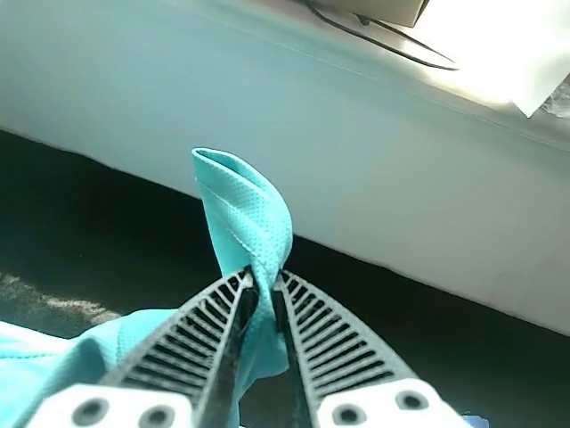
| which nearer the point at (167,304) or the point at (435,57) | the point at (435,57) |
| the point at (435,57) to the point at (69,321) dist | 41.5 centimetres |
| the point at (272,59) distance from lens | 38.2 centimetres |
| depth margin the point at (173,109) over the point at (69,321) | 6.1 centimetres |
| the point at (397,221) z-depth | 48.8 centimetres |
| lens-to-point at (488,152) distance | 40.1 centimetres |
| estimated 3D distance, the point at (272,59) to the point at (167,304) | 27.1 centimetres |
